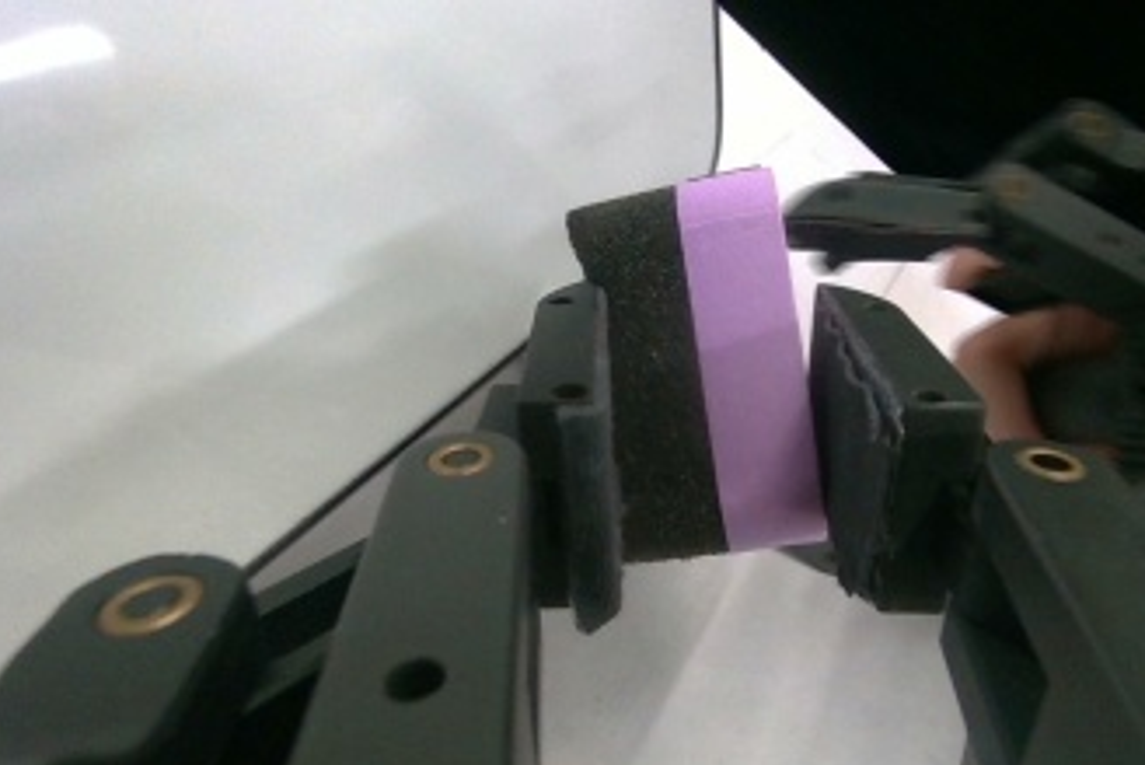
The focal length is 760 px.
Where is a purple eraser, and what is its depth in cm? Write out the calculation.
Pixel: (748, 340)
Edge pixels: (724, 176), (777, 543)
Apparent span = sqrt((777 - 724)^2 + (543 - 176)^2) = 371 px
Physical span ≈ 5.8 cm
Depth = focal length * physical span / apparent span = 760 * 5.8 / 371 = 11.9 cm
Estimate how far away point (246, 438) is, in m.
0.140
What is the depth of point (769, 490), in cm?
11.8
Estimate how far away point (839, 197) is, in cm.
14.3
